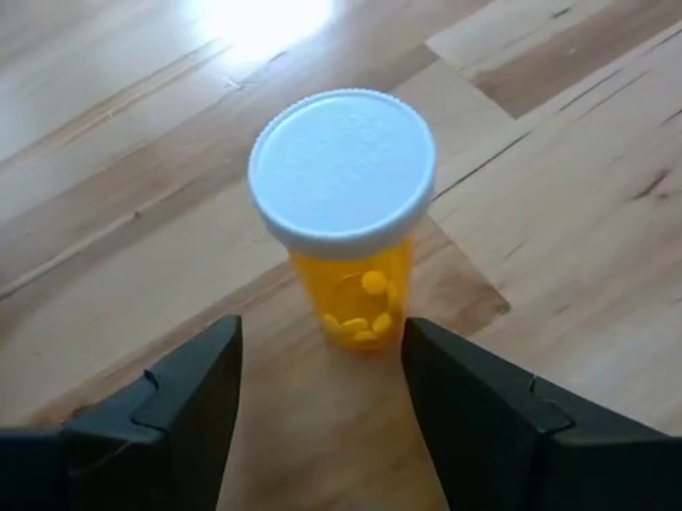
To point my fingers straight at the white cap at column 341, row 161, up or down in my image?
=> up
